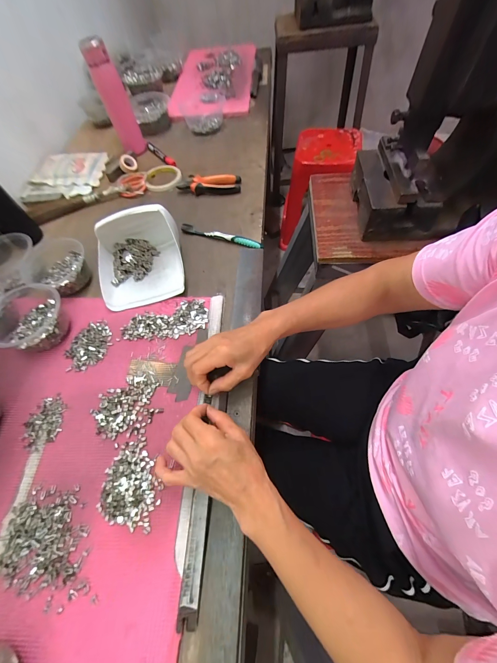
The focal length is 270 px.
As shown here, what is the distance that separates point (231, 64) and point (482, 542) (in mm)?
1501

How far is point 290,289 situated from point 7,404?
3.121ft

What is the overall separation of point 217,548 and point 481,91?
2.266 feet

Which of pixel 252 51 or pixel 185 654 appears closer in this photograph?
pixel 185 654

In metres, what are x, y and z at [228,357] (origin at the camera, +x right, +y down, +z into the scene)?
(-0.026, 0.033, 0.343)

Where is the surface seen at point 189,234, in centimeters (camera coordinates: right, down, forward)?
(-12.6, -20.6, 57.3)

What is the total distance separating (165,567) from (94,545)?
88 millimetres

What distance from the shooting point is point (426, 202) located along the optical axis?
1.653 ft

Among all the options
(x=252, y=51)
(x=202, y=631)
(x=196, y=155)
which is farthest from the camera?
(x=252, y=51)

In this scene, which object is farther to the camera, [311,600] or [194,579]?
[194,579]

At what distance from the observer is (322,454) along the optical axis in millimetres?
525

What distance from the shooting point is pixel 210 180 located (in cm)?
63.4

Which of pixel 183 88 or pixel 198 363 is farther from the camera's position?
pixel 183 88

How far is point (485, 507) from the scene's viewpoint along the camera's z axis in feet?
0.68

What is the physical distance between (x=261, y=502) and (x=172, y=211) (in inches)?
24.09

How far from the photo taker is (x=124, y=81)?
2.923ft

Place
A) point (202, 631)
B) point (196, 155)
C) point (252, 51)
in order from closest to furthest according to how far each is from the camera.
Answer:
point (202, 631)
point (196, 155)
point (252, 51)

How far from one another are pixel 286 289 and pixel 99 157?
29.78 inches

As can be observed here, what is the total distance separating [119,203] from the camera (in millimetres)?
666

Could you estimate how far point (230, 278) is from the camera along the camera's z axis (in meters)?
0.51

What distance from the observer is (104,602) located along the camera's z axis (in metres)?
0.29

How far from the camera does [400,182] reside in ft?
1.74

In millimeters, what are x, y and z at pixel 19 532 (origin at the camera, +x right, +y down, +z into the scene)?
(-274, 240, 322)
